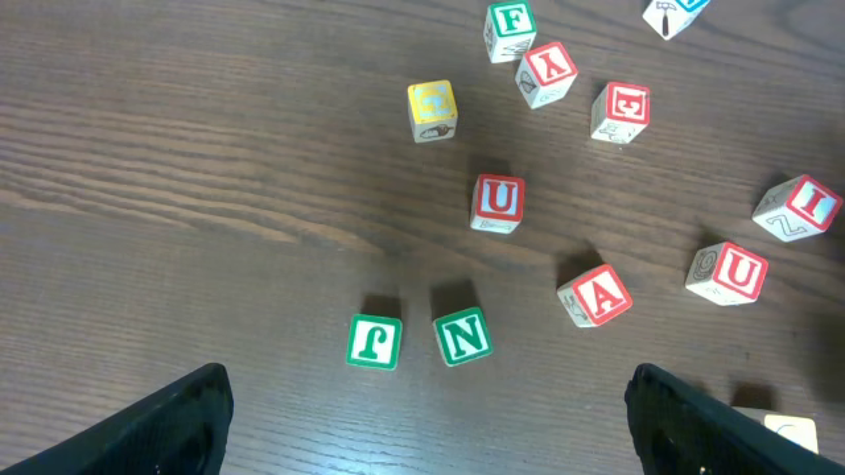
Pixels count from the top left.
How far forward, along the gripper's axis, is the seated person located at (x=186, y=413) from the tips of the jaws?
I don't see the seated person anywhere in the frame.
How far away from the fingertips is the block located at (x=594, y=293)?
The distance from the fingertips to the block located at (x=594, y=293) is 200 mm.
